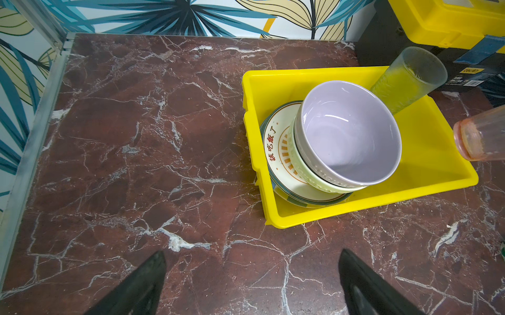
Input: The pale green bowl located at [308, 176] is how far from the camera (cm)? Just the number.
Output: 26.4
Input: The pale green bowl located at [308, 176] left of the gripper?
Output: No.
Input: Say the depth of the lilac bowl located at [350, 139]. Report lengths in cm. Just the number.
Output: 30.7
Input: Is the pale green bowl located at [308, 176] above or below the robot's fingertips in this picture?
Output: Above.
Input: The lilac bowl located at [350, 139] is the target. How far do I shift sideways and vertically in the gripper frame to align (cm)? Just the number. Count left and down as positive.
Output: -17.4, 2.5
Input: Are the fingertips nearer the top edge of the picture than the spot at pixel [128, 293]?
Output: Yes.
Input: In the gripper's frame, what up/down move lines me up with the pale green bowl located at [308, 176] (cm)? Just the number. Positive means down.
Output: 5.5
